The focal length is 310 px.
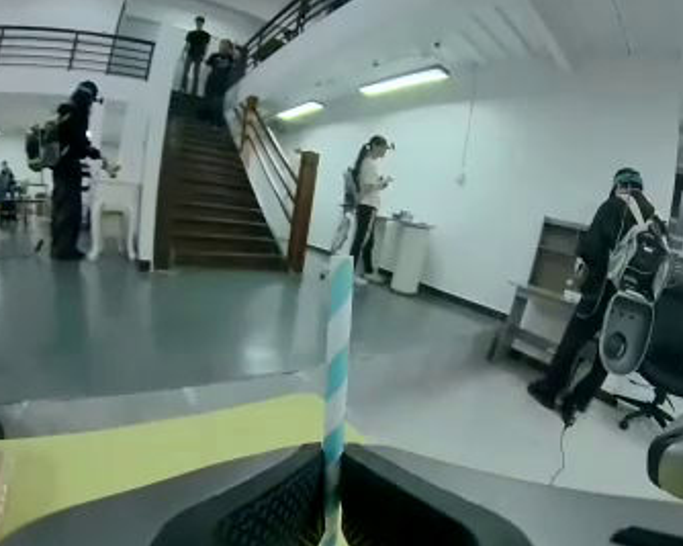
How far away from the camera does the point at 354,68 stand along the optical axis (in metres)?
3.355

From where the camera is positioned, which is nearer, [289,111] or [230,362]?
[230,362]

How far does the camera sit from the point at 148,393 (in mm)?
975

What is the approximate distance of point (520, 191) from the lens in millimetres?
2608

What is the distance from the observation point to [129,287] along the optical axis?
1.952 m

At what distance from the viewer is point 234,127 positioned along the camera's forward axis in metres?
4.916

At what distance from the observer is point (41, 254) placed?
2276 mm

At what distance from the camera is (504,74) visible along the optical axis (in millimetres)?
2614

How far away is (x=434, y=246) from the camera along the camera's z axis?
3331 millimetres

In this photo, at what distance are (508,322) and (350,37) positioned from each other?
2986mm

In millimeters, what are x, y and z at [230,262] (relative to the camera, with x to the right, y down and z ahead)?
(-1100, -107, 2933)

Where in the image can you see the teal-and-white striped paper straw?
(336, 358)

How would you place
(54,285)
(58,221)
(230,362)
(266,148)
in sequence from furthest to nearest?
(266,148), (58,221), (54,285), (230,362)

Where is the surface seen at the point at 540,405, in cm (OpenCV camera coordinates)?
(140.1, 91.0, 184.1)

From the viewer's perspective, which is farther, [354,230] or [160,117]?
[354,230]

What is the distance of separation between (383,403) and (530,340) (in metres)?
1.554

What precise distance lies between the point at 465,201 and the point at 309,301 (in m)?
1.915

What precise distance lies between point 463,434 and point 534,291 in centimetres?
128.3
